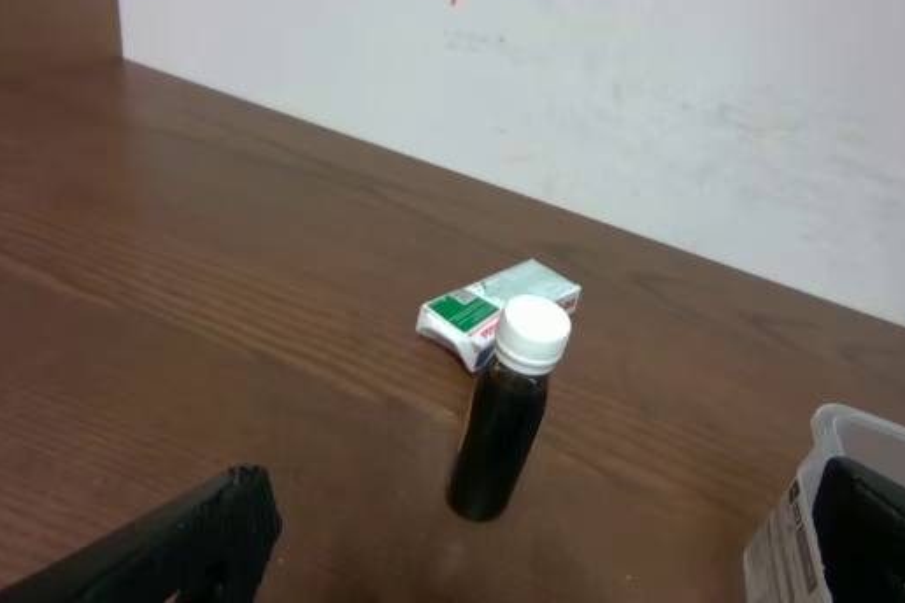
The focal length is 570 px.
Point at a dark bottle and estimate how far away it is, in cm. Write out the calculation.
Location: (534, 328)
Endpoints: (473, 398), (541, 420)
Span in the image = √((541 - 473)² + (420 - 398)²) = 71 px
True span ≈ 3.1 cm
Depth = focal length · true span / span in the image = 570 · 3.1 / 71 = 24.9 cm
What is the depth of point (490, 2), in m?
0.536
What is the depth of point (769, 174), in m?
0.563
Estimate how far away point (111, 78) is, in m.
0.586
